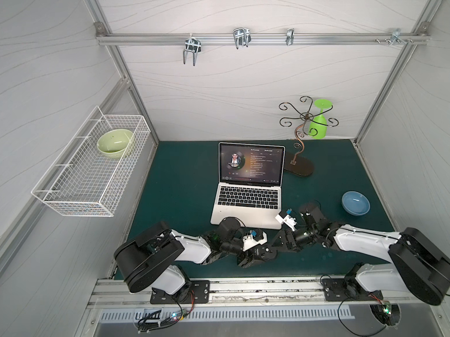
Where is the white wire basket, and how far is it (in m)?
(109, 147), 0.757 m
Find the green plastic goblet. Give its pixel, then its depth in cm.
(318, 124), 86.2 cm
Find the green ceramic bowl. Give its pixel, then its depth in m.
(113, 143), 0.748 m
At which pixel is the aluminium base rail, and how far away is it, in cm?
(304, 293), 75.3 cm
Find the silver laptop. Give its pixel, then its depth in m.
(250, 183), 1.034 m
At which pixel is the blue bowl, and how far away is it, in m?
(355, 203), 0.975 m
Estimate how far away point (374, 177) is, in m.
1.140
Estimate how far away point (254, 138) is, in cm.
130.0
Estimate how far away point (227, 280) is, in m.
0.783
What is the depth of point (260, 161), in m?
0.991
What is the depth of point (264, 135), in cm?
124.2
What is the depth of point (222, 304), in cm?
73.4
